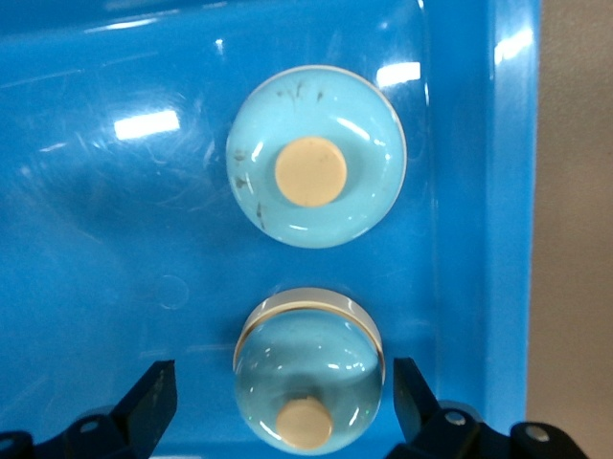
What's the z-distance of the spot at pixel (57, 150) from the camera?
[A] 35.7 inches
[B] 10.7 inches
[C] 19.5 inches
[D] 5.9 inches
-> D
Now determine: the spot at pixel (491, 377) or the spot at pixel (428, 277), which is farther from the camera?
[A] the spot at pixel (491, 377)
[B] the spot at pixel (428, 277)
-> B
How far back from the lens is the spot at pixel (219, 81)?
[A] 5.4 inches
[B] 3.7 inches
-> A
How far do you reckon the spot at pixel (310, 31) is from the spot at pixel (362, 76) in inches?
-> 1.0 inches
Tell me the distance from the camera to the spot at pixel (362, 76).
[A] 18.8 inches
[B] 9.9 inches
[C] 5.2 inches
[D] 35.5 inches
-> C
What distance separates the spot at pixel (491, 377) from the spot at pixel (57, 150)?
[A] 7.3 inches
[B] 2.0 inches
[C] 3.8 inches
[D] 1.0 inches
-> A
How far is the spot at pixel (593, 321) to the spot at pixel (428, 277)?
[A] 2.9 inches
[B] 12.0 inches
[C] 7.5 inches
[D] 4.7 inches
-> A
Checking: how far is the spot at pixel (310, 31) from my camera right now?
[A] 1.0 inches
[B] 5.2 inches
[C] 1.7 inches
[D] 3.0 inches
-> B
